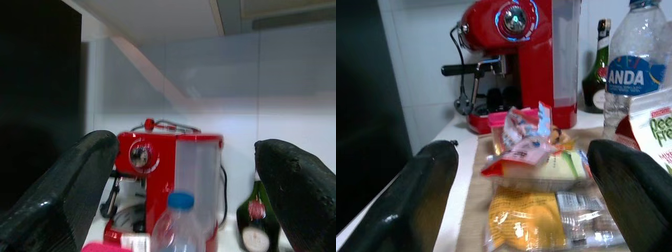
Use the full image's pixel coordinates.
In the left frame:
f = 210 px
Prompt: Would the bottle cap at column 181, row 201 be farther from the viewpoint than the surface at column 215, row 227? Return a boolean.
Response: false

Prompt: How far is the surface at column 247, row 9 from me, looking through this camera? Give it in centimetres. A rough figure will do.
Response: 48

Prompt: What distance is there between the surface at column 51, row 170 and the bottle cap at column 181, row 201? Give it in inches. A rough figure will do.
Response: 7

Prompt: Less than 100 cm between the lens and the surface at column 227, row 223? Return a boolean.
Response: true

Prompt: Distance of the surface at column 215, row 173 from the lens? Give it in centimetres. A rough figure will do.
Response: 45

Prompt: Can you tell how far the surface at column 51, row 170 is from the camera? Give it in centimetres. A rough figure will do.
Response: 6

